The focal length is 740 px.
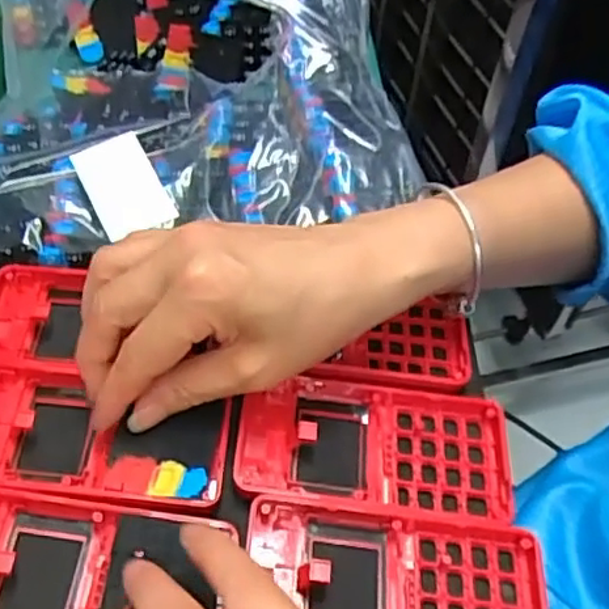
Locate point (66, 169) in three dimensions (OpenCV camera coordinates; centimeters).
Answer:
(-14.4, -8.2, 44.0)

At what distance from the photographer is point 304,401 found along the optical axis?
36.1 centimetres

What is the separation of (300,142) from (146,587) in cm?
30.3

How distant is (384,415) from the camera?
0.36 m

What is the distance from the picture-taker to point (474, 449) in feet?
1.19

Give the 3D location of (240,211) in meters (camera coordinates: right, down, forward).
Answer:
(-0.038, -0.054, 0.431)

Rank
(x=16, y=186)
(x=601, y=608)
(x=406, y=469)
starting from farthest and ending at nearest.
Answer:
1. (x=16, y=186)
2. (x=601, y=608)
3. (x=406, y=469)

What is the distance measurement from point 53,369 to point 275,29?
0.32 meters

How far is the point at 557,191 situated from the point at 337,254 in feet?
0.41

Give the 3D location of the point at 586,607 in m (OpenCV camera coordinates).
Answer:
(0.143, 0.154, 0.391)

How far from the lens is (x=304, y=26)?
1.793ft

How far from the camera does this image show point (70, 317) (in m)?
0.39

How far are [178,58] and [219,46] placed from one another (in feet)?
0.10

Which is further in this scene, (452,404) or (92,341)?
(452,404)

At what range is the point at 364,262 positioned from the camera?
1.037 ft

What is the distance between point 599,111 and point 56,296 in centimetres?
29.4

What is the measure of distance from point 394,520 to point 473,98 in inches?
24.94

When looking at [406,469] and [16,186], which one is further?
[16,186]

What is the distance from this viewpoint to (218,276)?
29.0 cm

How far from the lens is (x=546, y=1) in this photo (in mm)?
672

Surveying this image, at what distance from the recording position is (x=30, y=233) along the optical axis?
15.85 inches

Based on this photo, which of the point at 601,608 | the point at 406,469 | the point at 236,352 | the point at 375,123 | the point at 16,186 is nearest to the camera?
the point at 236,352

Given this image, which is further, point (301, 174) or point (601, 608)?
point (301, 174)
